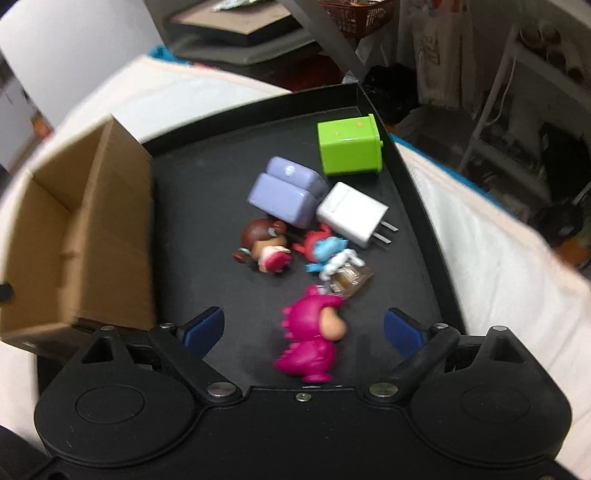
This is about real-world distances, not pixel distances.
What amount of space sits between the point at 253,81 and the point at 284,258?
0.909 ft

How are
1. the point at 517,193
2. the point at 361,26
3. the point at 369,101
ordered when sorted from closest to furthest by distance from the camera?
the point at 369,101, the point at 361,26, the point at 517,193

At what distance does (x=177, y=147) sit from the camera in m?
0.279

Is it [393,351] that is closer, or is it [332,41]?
[393,351]

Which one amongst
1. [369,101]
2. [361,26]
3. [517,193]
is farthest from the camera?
[517,193]

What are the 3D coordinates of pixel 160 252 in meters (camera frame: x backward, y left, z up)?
(-0.235, 0.134, -0.008)

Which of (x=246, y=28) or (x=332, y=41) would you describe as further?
(x=246, y=28)

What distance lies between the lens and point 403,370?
0.063m

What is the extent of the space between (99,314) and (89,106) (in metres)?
0.622

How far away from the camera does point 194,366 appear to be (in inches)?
2.53

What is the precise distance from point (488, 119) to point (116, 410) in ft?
2.079

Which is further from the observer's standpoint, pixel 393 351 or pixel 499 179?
pixel 499 179

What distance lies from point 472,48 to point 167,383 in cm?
59.0

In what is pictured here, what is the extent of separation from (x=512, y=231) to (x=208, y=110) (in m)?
0.372

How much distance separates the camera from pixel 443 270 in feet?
0.576

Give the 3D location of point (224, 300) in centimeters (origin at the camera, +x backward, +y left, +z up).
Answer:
(-20.8, 6.2, -4.5)

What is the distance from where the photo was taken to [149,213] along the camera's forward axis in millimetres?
223

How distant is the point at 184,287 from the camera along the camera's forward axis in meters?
0.217

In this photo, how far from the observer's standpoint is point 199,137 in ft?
0.908

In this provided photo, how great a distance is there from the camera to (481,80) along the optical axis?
14.79 inches

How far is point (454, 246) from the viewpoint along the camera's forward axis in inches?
7.75

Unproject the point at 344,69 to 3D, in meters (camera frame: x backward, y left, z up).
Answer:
(-0.526, -0.092, 0.390)

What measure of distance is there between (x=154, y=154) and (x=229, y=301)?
8.03 inches
